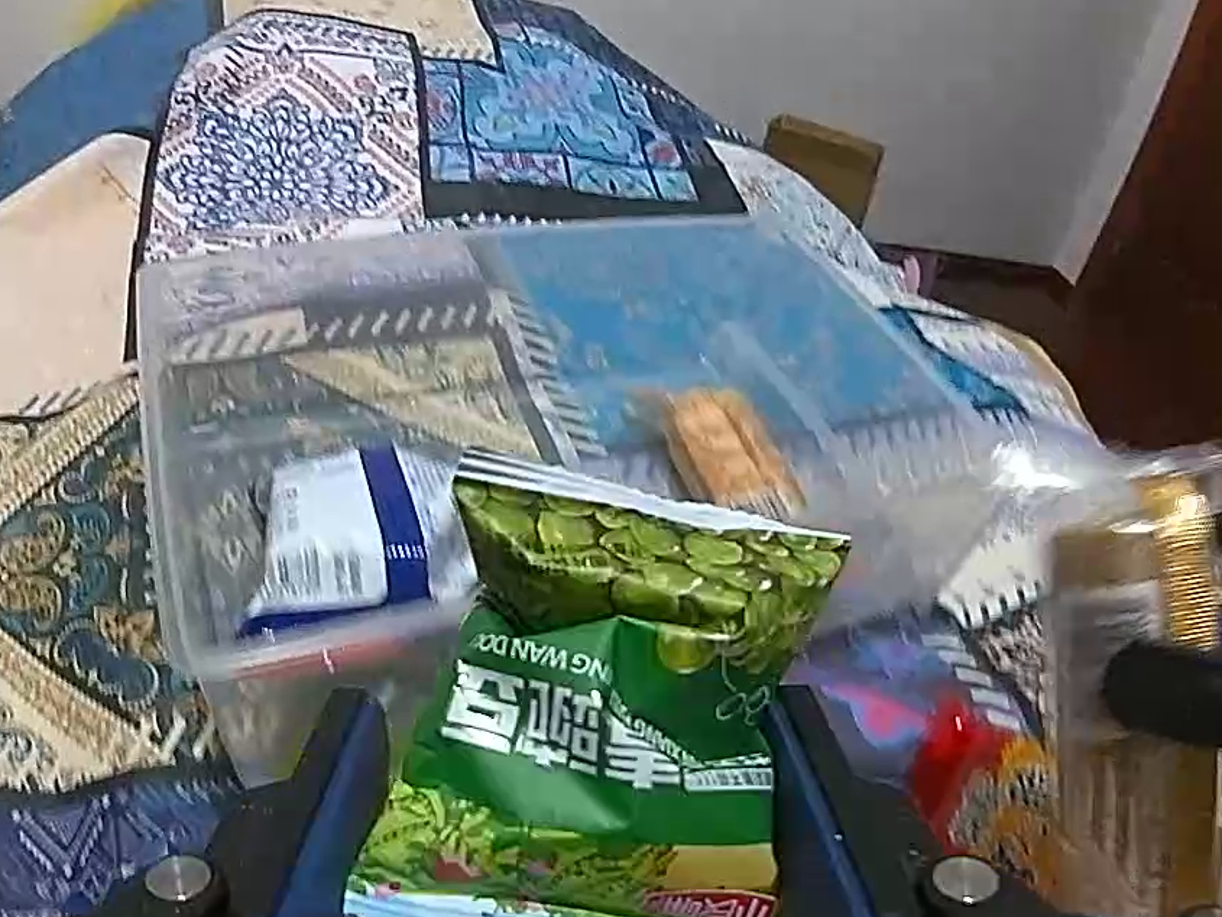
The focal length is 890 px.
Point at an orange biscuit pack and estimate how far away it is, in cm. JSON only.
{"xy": [719, 446], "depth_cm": 31.8}
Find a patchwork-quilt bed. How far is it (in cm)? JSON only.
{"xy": [25, 560], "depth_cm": 26.9}
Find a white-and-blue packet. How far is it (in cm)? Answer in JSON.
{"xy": [343, 532], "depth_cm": 22.1}
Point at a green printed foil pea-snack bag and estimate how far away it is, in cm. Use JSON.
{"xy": [616, 705], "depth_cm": 9.9}
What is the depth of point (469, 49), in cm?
59.0
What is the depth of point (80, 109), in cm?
51.9
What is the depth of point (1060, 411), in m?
0.467
